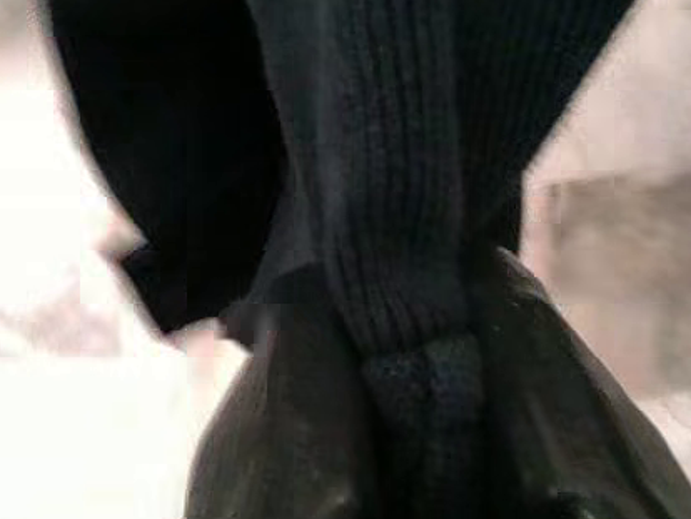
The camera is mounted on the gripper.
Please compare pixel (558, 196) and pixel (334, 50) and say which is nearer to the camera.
Should be pixel (334, 50).
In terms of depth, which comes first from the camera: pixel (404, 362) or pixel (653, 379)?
I'd say pixel (404, 362).
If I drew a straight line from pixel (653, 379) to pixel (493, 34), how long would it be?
About 0.832 m, straight-line.
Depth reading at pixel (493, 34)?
I'd estimate 0.067 m.
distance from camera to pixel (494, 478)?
Roughly 0.062 m.
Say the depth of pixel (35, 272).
About 0.943 m from the camera.
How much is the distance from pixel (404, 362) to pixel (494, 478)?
approx 0.013 m
